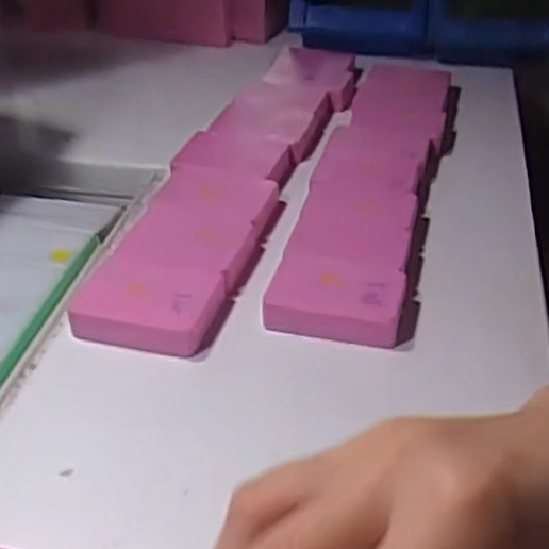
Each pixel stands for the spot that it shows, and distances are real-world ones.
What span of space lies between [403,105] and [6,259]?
1.061 ft

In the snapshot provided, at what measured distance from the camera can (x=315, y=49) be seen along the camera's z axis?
71.4 cm

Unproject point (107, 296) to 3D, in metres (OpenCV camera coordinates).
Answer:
(-0.085, 0.011, 0.414)

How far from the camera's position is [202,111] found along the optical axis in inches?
31.93

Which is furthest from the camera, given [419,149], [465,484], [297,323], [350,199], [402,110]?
[402,110]

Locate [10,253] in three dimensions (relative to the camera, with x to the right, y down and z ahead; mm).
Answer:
(-152, -12, 470)

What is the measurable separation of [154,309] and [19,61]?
505mm

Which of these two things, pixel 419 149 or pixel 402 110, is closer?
pixel 419 149

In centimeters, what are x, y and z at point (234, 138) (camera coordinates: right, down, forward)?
(-2.8, -9.5, 56.6)

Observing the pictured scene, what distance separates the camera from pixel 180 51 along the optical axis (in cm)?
75.4

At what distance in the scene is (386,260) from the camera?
442mm

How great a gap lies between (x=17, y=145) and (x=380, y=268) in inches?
12.33

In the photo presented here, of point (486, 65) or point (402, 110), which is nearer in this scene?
point (402, 110)

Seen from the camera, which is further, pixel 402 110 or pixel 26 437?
pixel 402 110

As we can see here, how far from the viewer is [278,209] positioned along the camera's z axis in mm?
534

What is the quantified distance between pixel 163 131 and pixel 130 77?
78 millimetres

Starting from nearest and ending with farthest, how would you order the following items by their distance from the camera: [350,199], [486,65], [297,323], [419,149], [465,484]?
[465,484]
[297,323]
[350,199]
[419,149]
[486,65]

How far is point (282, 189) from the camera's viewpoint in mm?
541

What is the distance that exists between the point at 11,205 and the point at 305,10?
35.0 centimetres

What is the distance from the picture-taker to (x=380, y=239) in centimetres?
46.1

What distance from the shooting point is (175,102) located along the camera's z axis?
797 millimetres

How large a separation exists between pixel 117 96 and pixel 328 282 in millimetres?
439

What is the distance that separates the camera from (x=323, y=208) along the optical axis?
0.492 m
